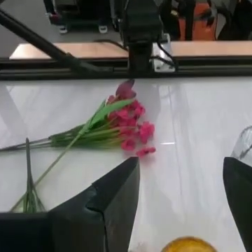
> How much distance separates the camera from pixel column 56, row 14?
2549 millimeters.
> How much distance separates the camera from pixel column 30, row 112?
499 millimeters.
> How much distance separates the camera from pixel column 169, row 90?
512 millimeters.
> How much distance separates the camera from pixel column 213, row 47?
620 millimeters.
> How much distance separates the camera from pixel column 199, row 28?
1809 millimeters.
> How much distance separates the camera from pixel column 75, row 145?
424 millimeters.
